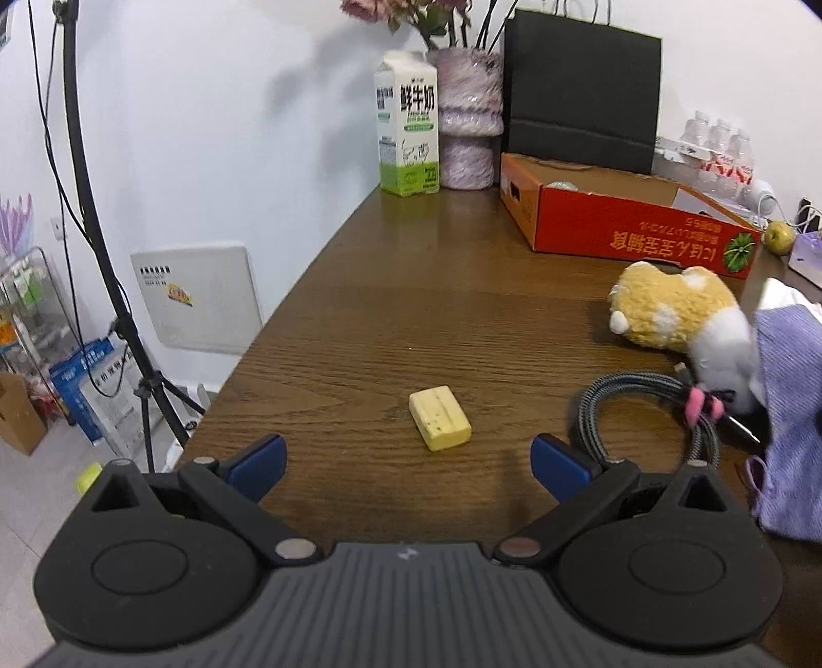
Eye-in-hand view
| camera-to-milk carton at (404, 79) distance | 45.6 cm |
| the yellow block at (443, 425) - width | 2.3 cm |
| far object the black paper bag at (580, 91) vs the yellow block at (443, 425) | the black paper bag |
